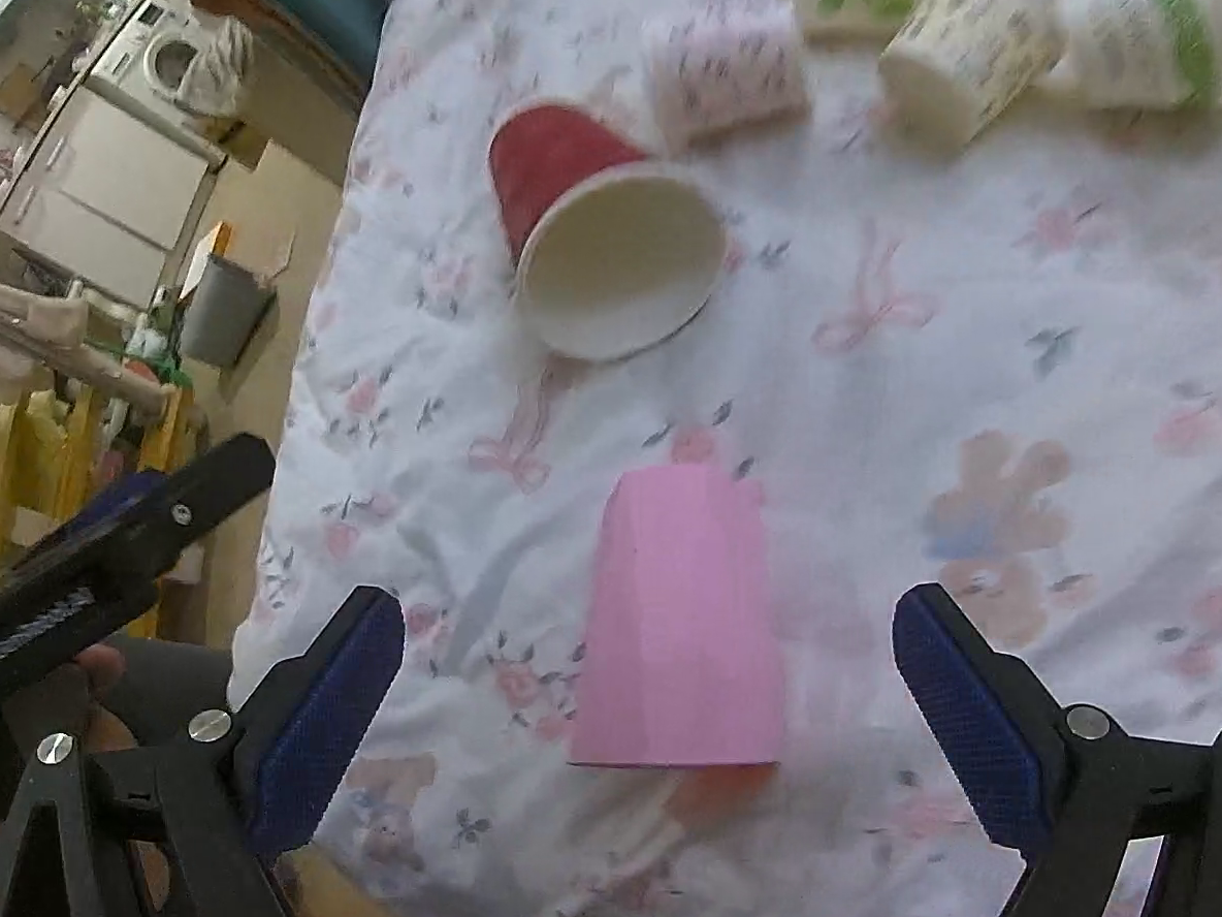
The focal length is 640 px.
* **the pink cup @ <681, 676> width, estimated:** 0.056 m
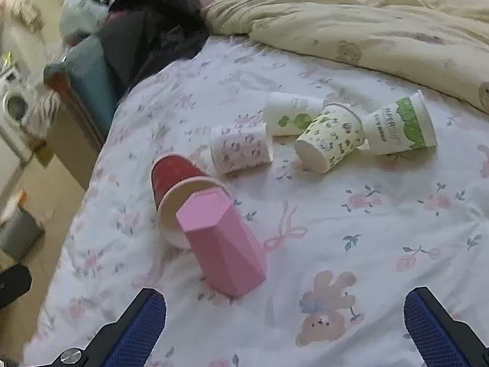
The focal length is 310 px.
* **the pink hexagonal cup width, estimated:** 0.052 m
